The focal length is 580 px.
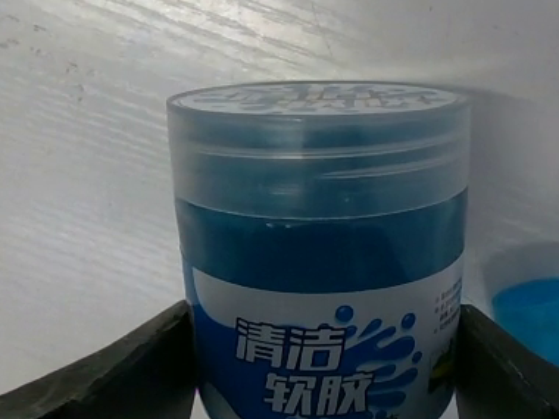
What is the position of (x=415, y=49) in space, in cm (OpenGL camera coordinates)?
(3.5, 4.1, -14.7)

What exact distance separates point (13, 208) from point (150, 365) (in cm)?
9.1

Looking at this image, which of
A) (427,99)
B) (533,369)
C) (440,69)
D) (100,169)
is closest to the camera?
(533,369)

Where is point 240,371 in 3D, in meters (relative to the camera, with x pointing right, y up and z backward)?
(-0.008, -0.032, -0.115)

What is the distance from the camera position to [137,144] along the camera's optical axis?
0.548 feet

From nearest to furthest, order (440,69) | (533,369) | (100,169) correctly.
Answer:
(533,369), (440,69), (100,169)

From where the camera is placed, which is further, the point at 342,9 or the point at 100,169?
the point at 100,169

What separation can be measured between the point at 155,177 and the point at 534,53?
4.23 inches

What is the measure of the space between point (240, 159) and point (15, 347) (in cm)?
13.2

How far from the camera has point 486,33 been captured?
0.14 meters

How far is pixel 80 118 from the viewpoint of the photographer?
0.550ft

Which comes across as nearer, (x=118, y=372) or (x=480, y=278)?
(x=118, y=372)

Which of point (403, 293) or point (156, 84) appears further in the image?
point (156, 84)

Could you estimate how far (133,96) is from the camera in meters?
0.16

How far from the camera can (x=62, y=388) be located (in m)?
0.09

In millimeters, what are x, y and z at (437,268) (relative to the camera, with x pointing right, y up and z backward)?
(31, -12, -112)

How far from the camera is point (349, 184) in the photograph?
0.328 ft

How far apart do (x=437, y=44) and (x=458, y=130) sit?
0.141ft

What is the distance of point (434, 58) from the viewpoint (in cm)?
14.7

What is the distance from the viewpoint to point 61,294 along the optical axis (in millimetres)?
186

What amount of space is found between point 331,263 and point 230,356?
30 millimetres

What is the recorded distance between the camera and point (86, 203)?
0.574ft

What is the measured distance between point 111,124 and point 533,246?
12.3 cm
